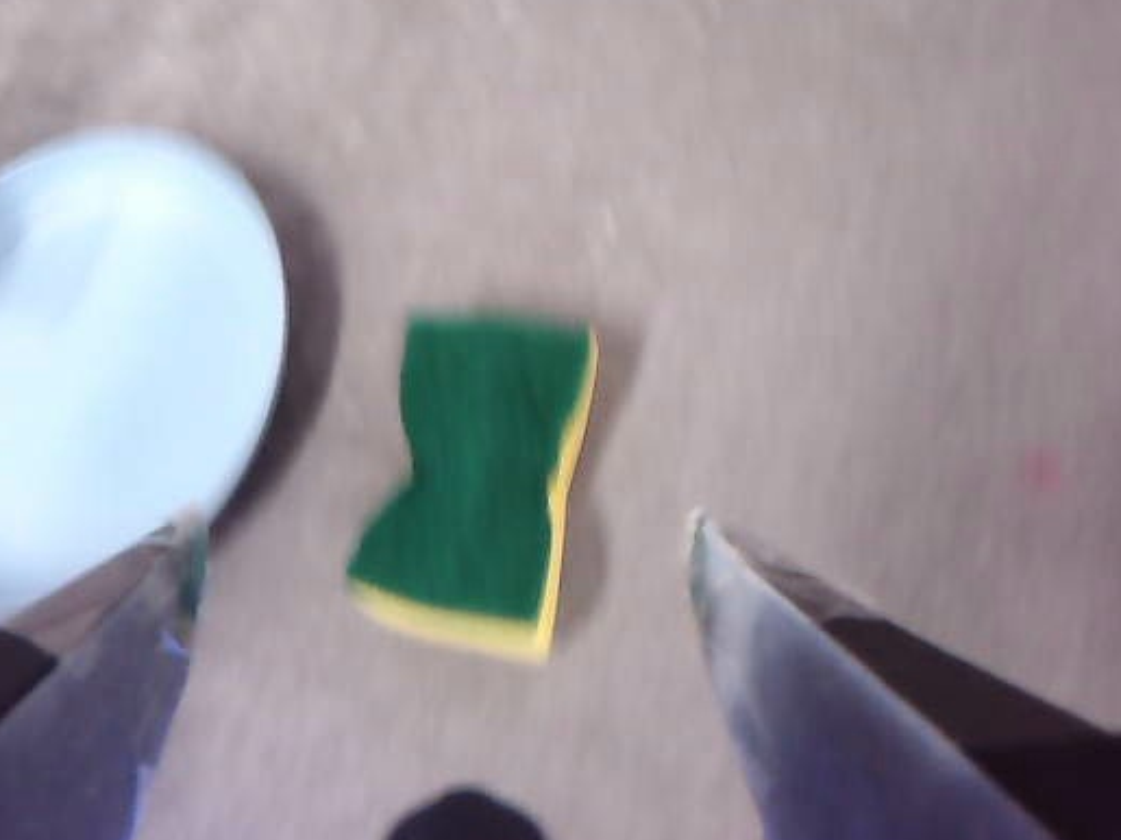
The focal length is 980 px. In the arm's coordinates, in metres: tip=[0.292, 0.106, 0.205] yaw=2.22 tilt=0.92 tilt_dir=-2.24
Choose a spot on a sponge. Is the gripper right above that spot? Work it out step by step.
Sponge: pixel (486, 473)
Going straight down, the gripper lands at: (640, 736)
Offset right in the picture ≈ -0.037 m
Offset up in the picture ≈ 0.074 m
Picture right, in the arm's axes = (cos(yaw), sin(yaw)) = (cos(2.22), sin(2.22)) = (-0.605, 0.797)
Picture up, in the arm's axes = (-sin(yaw), cos(yaw)) = (-0.797, -0.605)
Move = offset right × picture right + offset up × picture up = -0.037 × (-0.605, 0.797) + 0.074 × (-0.797, -0.605) = (-0.037, -0.074) m
New position = tip + move = (0.292, 0.106) + (-0.037, -0.074) = (0.255, 0.032) m
Distance to move = √((-0.037)² + (-0.074)²) = 0.083 m
Lined up (within 0.02 m)? 0.083 ≥ 0.02, so no
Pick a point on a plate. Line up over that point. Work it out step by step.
Plate: pixel (64, 377)
Going straight down, the gripper lands at: (640, 736)
Offset right in the picture ≈ -0.231 m
Offset up in the picture ≈ 0.152 m
Picture right, in the arm's axes = (cos(yaw), sin(yaw)) = (cos(2.22), sin(2.22)) = (-0.605, 0.797)
Picture up, in the arm's axes = (-sin(yaw), cos(yaw)) = (-0.797, -0.605)
Move = offset right × picture right + offset up × picture up = -0.231 × (-0.605, 0.797) + 0.152 × (-0.797, -0.605) = (0.019, -0.276) m
New position = tip + move = (0.292, 0.106) + (0.019, -0.276) = (0.311, -0.170) m
Distance to move = √(0.019² + (-0.276)²) = 0.277 m
Lined up before the move (within 0.02 m)? 0.277 ≥ 0.02, so no
